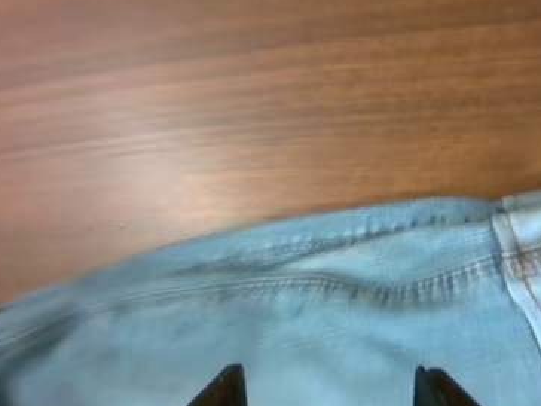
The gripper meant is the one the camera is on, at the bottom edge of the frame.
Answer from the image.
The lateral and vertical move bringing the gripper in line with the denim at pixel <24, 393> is 21.0 cm to the left and 16.8 cm down.
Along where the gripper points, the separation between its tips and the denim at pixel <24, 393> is 16.3 cm.
